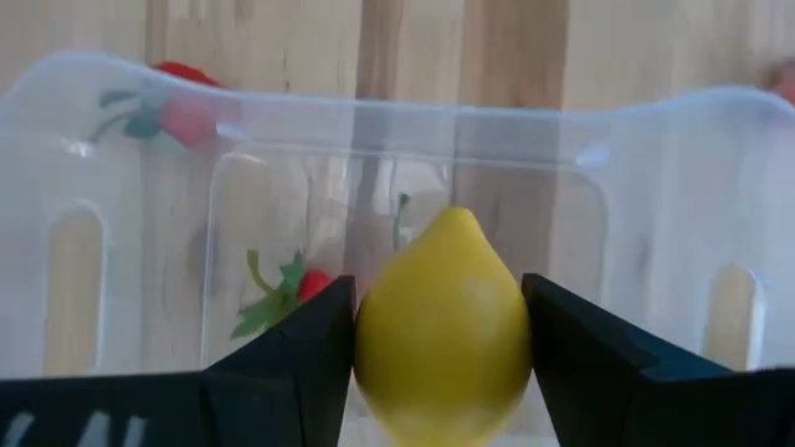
**Question:** If the yellow toy lemon started tipping sideways toward the strawberry at [313, 279], which side of the yellow toy lemon, left or right as the camera sees it, would need a brace?
**Answer:** Left.

**Question:** Scanning the image from right to left, is the yellow toy lemon passed before the strawberry at [313, 279]?
**Answer:** Yes.

